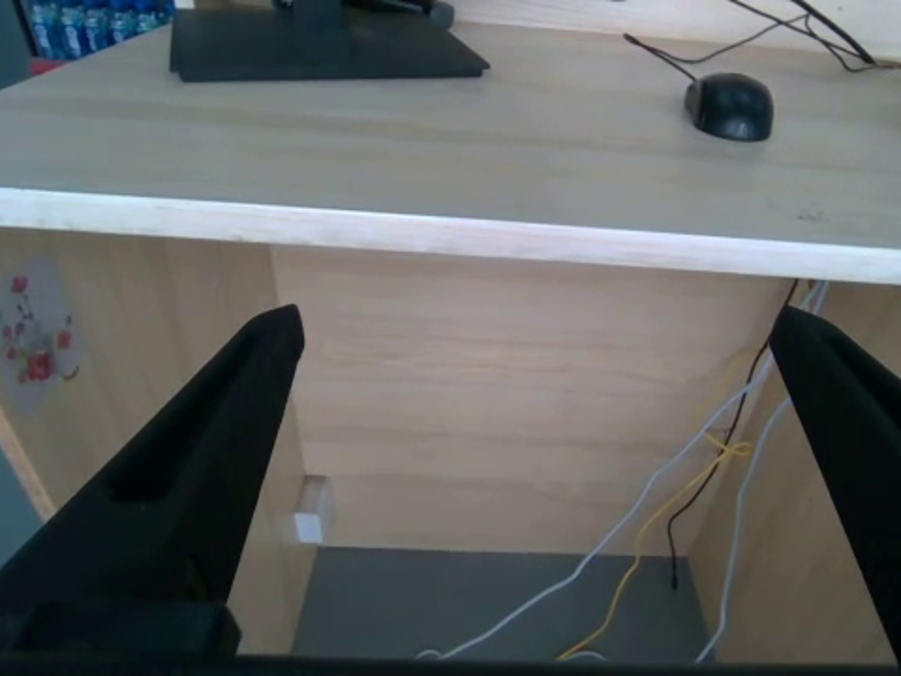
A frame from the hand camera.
Measured from the camera, the black computer mouse is four hundred nine millimetres away.
In reality, the black computer mouse is fifty-six millimetres wide.
